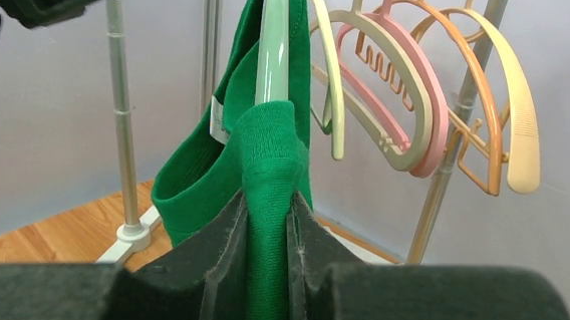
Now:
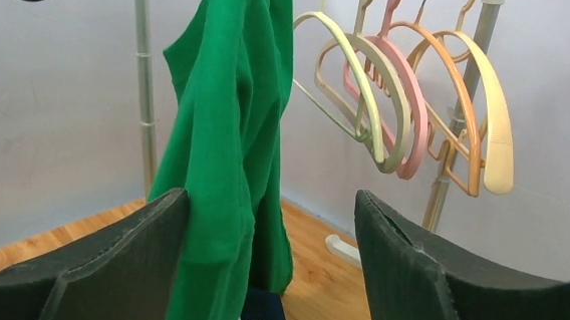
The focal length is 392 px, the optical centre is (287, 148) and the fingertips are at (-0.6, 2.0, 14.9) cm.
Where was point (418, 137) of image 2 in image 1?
[438, 130]
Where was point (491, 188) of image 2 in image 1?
[515, 186]
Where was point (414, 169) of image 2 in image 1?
[433, 165]
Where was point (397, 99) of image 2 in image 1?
[411, 86]
